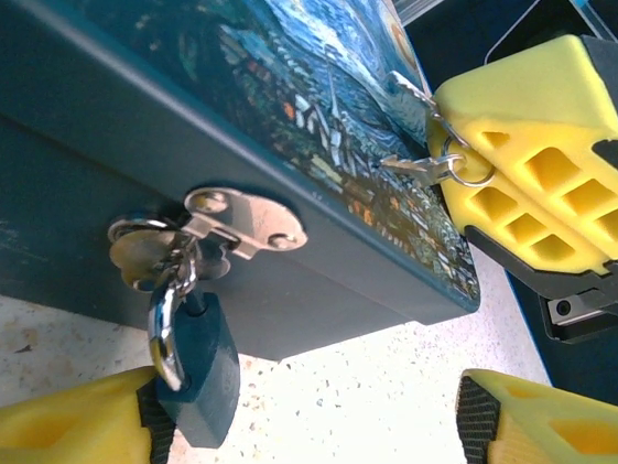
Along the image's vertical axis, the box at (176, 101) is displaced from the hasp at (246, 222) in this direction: up.
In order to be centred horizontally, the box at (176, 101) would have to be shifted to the right.
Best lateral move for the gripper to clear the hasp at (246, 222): right.
